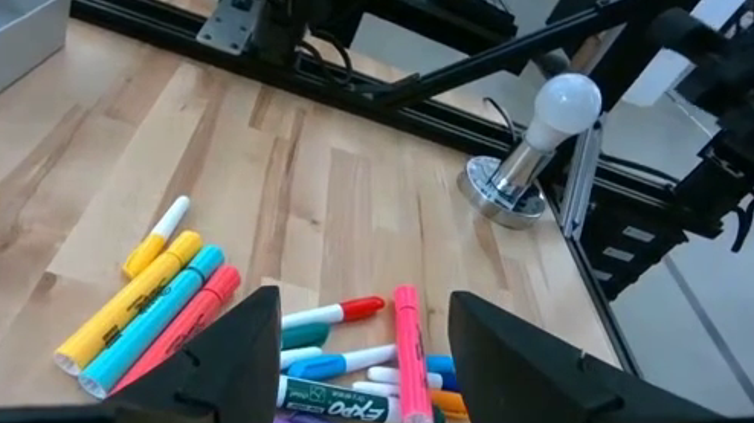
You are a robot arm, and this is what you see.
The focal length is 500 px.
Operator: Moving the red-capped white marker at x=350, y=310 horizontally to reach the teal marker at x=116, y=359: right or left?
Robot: left
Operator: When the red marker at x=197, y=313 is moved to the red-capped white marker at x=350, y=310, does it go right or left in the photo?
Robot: right
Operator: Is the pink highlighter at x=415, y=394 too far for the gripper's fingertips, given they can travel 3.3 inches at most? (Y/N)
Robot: Y
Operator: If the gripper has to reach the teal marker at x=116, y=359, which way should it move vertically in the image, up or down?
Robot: down
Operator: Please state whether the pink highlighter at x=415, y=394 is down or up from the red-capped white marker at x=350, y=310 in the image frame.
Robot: down
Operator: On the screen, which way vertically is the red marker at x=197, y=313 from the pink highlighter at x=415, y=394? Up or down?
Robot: up
